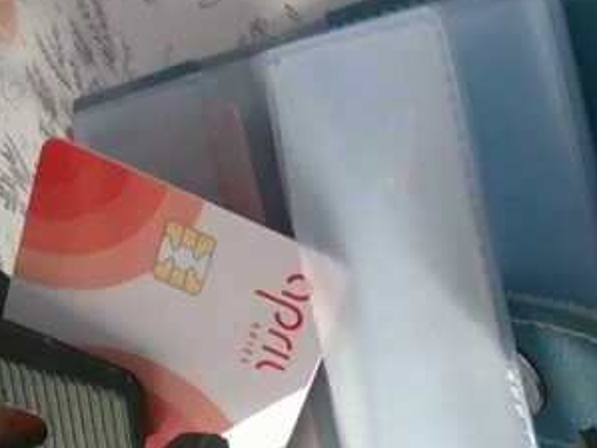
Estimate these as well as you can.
Looking at the point at x=56, y=295 and the point at x=562, y=157, the one further back is the point at x=56, y=295.
Between the point at x=448, y=255 and the point at x=214, y=293, the one that comes first in depth is the point at x=448, y=255.
Of the point at x=116, y=129 and the point at x=534, y=297, the one with the larger depth is the point at x=116, y=129.
The distance from the camera to the point at x=202, y=11 is 17 centimeters.
Straight-line distance, the point at x=448, y=255 to the point at x=214, y=293: 5 centimeters.
